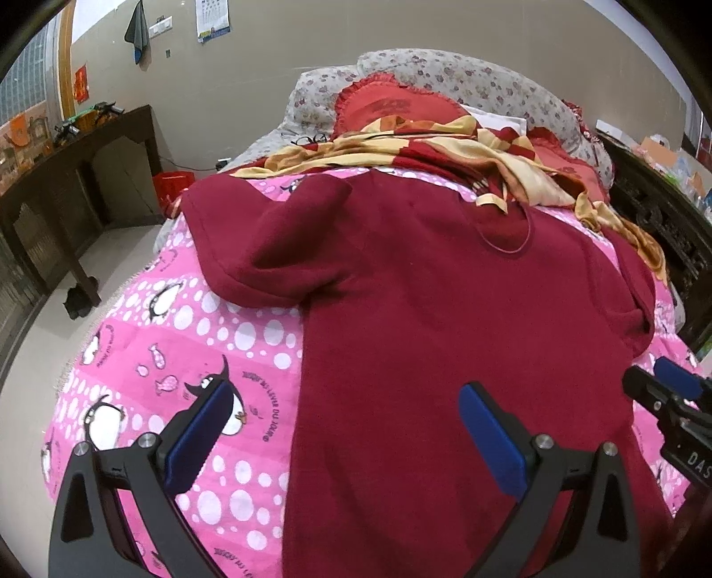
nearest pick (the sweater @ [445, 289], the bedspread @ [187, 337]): The bedspread.
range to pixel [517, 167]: 30.8 centimetres.
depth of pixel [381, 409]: 17.4 centimetres.
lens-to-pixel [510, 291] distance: 23.4 centimetres.
